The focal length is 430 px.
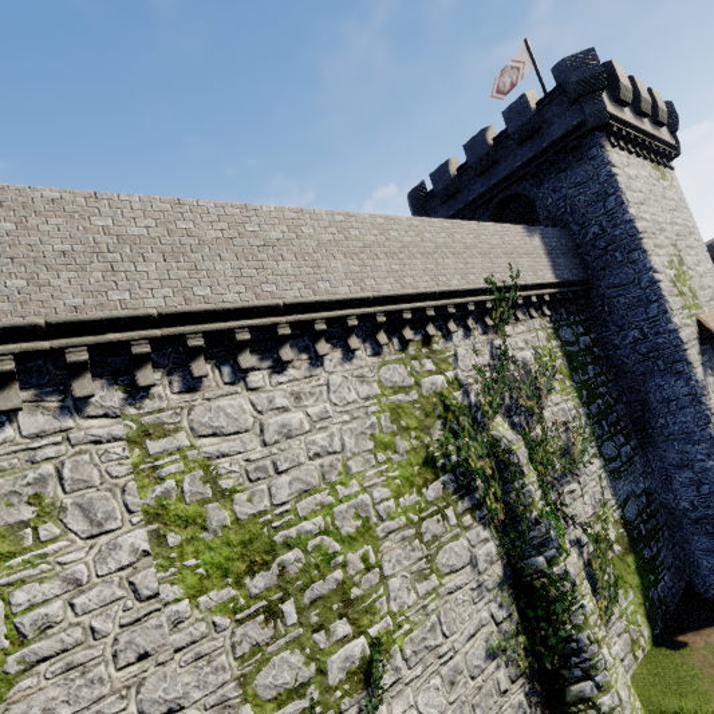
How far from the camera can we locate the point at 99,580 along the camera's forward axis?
7044 mm

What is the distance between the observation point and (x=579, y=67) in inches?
707

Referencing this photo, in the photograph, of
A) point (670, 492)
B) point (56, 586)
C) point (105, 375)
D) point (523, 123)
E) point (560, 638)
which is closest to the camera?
point (56, 586)

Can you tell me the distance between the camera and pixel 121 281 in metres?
8.02

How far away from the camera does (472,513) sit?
1208 cm

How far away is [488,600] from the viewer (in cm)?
1154

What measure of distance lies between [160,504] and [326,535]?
11.6 feet

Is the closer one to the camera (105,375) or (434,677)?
(105,375)

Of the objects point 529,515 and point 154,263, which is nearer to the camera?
point 154,263

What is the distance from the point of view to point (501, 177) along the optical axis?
2162cm

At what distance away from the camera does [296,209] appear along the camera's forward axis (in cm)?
1087

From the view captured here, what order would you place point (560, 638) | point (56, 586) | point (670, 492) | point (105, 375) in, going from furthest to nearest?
point (670, 492) > point (560, 638) > point (105, 375) > point (56, 586)

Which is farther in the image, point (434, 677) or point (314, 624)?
point (434, 677)

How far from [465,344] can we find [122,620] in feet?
36.6

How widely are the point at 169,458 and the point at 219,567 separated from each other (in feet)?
7.32

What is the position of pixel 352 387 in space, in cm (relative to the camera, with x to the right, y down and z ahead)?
(-9, 78, 1095)

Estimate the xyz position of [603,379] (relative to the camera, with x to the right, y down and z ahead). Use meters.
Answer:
(10.90, 1.00, 18.75)

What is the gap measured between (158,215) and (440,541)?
1018 centimetres

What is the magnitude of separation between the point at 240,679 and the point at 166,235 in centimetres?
853

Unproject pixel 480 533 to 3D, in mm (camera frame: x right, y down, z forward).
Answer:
(3489, 4990, 12049)

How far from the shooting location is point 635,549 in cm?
1640

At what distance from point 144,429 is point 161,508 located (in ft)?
4.82

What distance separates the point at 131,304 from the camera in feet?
26.3
